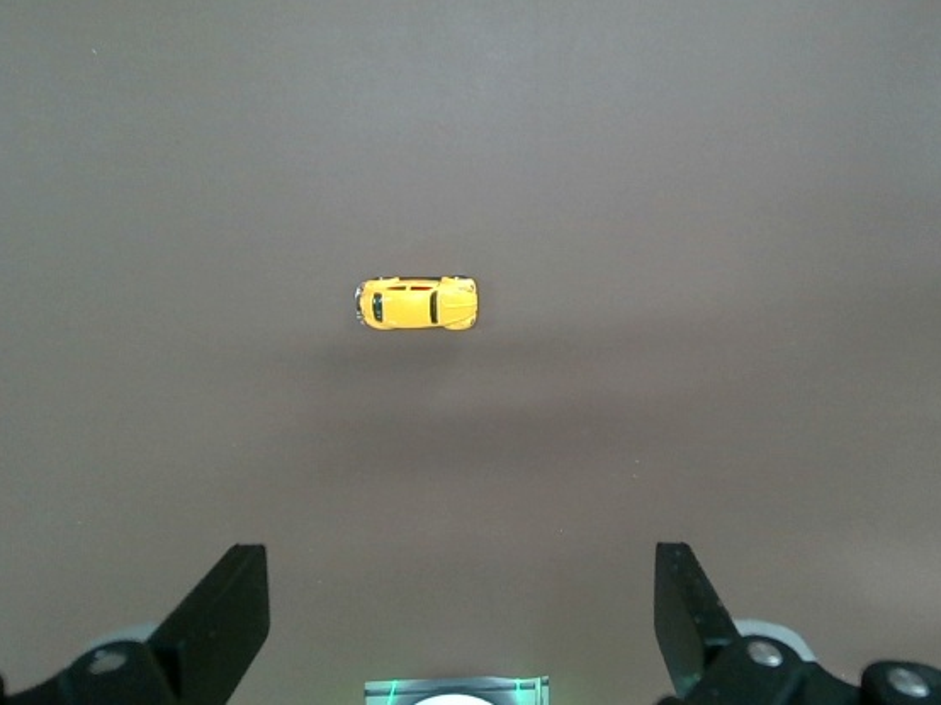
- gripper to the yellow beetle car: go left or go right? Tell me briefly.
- Should be left.
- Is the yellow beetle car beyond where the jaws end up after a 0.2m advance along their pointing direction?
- yep
